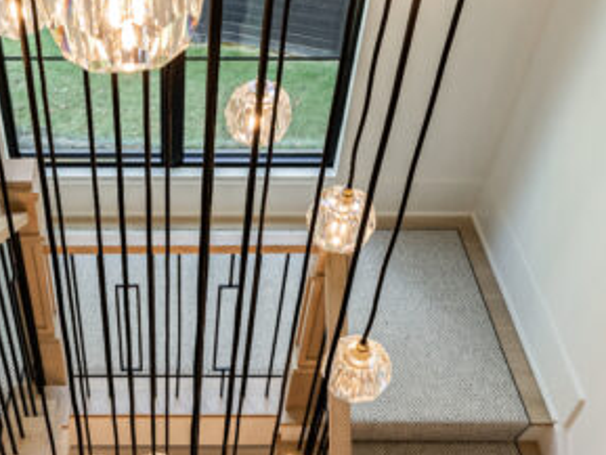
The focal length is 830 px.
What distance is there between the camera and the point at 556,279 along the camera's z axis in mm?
3770

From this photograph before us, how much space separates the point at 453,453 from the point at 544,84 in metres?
1.71

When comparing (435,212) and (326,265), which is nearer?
(326,265)

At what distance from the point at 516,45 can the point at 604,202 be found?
1.06m

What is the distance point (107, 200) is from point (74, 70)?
73 cm

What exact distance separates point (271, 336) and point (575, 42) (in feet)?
6.07

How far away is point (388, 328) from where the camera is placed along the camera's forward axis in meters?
4.08

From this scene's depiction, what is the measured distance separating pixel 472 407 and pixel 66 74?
257 cm

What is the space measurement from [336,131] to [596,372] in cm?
180

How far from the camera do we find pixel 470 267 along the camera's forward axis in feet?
14.9

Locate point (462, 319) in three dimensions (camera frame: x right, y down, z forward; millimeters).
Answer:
(742, 455, 4196)

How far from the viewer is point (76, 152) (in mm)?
4426

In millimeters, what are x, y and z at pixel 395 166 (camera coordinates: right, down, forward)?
(454, -306, 4547)

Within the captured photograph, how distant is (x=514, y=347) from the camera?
4.06 metres

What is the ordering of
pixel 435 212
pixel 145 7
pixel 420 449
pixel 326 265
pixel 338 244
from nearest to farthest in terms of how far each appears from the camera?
pixel 145 7 < pixel 338 244 < pixel 326 265 < pixel 420 449 < pixel 435 212

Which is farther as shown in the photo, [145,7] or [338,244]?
[338,244]

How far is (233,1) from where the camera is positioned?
4146mm

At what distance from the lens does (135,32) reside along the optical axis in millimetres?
753

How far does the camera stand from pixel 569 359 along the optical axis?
3597 millimetres

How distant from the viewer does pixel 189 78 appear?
4452mm

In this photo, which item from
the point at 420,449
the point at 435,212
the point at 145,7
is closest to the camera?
the point at 145,7

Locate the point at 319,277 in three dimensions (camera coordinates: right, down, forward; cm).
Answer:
(5, 18, 289)
